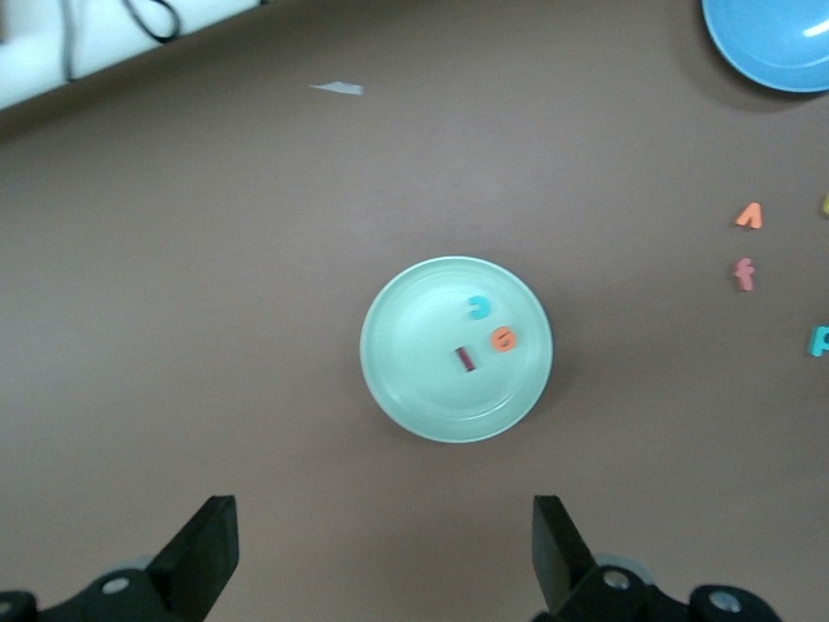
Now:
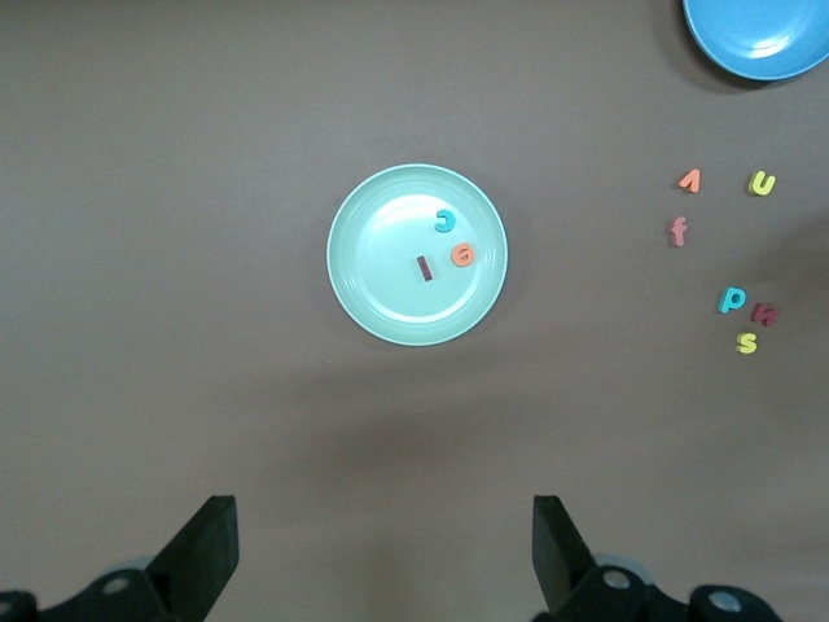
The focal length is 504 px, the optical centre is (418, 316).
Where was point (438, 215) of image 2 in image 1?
[471, 303]
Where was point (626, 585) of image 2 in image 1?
on the gripper
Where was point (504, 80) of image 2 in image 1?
[518, 150]
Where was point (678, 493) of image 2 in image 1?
[796, 565]
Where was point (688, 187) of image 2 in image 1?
[748, 224]
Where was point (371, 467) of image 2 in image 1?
[441, 567]
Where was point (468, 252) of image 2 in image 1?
[508, 335]
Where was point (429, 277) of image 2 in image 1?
[471, 368]
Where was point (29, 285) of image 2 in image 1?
[93, 428]
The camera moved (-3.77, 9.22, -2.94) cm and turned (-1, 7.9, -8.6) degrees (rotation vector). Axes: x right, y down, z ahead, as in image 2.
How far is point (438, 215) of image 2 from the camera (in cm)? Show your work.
In image 1: (471, 303)
Lens distortion: small
Corrected for the turn = (471, 303) rotated by (1, -7.9, 8.6) degrees = (404, 297)
Shift in y = 297 − 215 = 82 px
Pixels from centre = 297 − 316 = -19 px
Depth = (focal length × move down − pixels from centre × move ahead) ÷ shift = (504 × 9.22 − (-19) × (-2.94)) ÷ 82 = (4646.88 − 55.86) ÷ 82 = 4591.02 ÷ 82 = 56.0 cm
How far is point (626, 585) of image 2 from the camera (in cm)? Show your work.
In image 1: it moves with the camera, so can't triangulate
Estimated depth ≈ 10.1 cm
